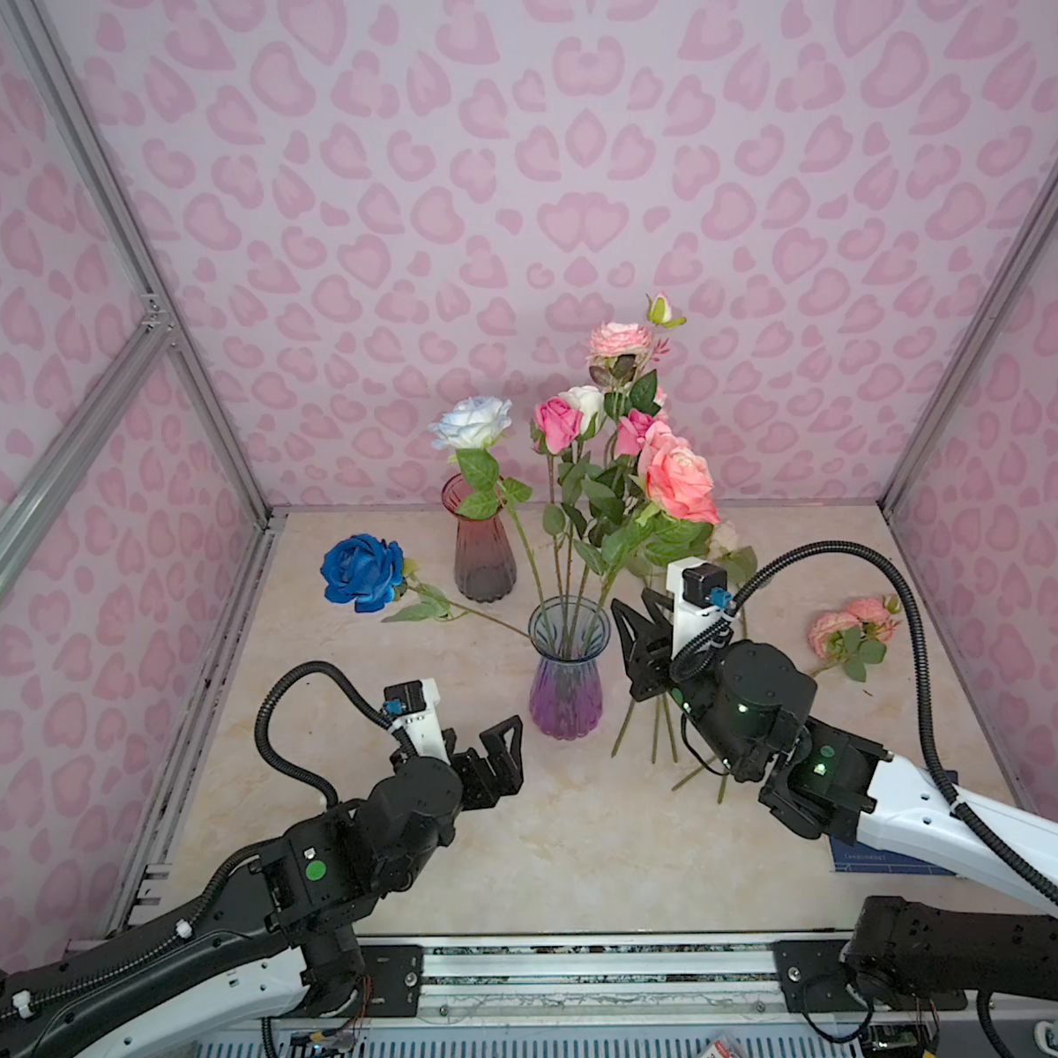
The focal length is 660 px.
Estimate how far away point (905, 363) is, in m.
1.04
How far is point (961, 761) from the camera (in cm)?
93.7
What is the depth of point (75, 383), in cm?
80.3
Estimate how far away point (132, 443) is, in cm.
91.1
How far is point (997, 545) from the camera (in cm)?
100.5
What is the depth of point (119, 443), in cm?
89.4
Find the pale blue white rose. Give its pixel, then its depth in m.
(472, 425), 0.684 m
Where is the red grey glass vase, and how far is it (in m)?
(486, 564), 1.033 m
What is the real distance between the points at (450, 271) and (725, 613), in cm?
65.8
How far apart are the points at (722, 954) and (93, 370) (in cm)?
105.4
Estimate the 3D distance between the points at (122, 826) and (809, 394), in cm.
120.5
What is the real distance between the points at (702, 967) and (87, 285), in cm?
110.9
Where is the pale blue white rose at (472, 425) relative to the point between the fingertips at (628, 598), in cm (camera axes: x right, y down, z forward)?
-16.3, -18.0, -0.8
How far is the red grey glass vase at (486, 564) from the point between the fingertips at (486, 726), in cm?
34.1
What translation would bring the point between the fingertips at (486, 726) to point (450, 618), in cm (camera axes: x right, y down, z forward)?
-3.1, -12.8, -7.0
